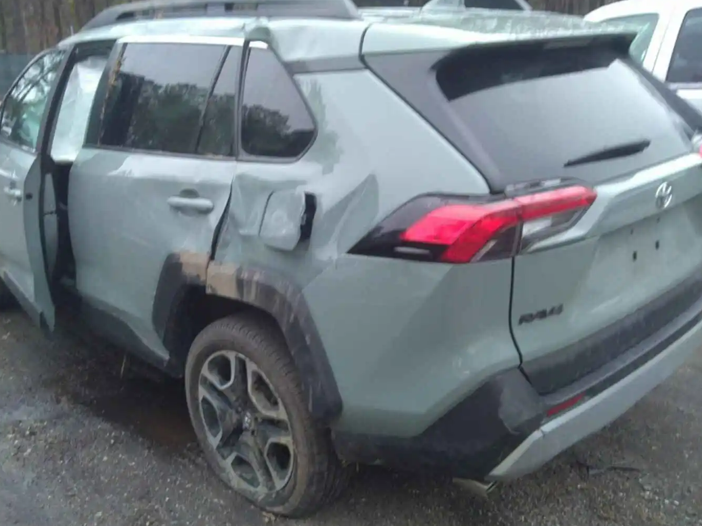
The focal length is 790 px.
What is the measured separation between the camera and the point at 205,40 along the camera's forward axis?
3.10 m

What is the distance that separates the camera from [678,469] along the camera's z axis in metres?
3.31

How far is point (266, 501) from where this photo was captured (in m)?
2.98

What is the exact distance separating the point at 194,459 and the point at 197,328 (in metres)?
0.64

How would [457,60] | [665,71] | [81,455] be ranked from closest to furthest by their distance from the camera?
[457,60] < [81,455] < [665,71]

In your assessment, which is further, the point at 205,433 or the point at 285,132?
the point at 205,433

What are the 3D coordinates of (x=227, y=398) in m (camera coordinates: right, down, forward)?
(-0.49, 0.53, 3.06)

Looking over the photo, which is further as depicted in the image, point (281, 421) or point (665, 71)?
point (665, 71)

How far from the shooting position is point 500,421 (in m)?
2.29

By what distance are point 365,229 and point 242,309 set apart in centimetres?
81

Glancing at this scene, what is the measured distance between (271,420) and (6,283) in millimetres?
2301

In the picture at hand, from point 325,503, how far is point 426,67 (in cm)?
160

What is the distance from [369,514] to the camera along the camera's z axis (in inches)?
119

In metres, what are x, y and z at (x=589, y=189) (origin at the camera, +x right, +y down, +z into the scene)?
(0.71, -0.22, 2.39)

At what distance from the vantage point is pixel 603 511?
3035mm

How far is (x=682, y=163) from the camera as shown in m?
2.89

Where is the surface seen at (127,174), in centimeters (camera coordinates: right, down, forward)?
(-94, -38, 329)

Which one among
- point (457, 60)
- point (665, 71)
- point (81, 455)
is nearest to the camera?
point (457, 60)

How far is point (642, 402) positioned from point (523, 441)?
5.85 feet

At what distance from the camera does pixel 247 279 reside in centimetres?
271

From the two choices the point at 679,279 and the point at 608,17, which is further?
the point at 608,17

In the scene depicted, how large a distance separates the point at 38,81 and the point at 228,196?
2.07 meters

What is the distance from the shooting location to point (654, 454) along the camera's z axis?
342cm
